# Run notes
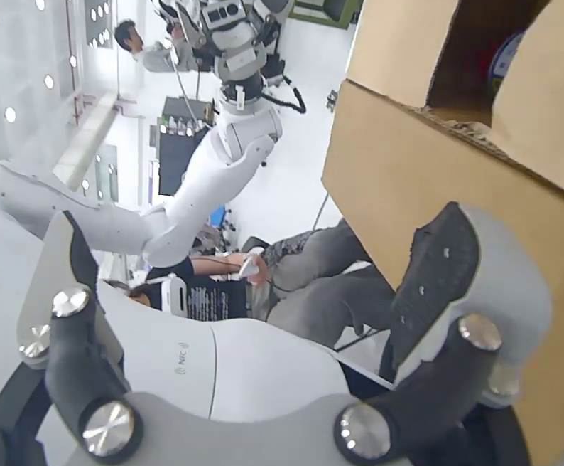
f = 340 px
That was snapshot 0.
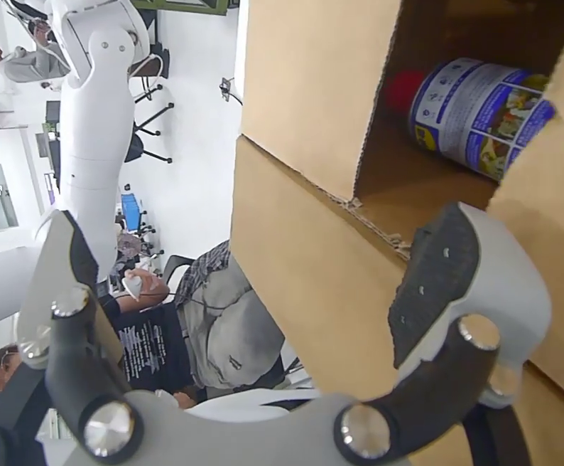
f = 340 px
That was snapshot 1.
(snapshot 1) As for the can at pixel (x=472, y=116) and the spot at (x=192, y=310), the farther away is the spot at (x=192, y=310).
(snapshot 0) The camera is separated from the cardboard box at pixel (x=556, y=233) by 148 mm.
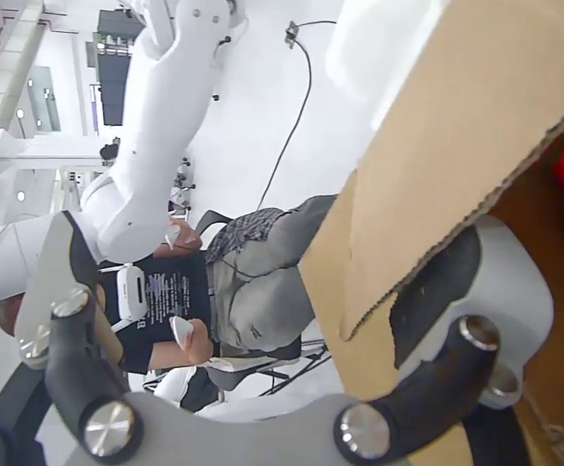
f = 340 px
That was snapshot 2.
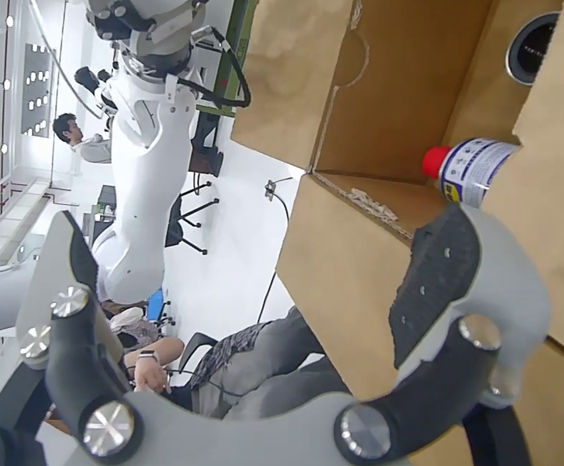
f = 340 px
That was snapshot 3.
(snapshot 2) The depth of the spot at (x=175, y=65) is 312 mm.
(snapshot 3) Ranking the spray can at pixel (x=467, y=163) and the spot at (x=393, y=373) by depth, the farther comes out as the spray can at pixel (x=467, y=163).
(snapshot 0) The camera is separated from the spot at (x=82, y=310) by 82 mm.
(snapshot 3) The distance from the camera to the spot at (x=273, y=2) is 374 mm.
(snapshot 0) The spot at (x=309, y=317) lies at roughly 982 mm from the camera.
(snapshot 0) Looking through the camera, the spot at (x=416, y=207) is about 234 mm away.
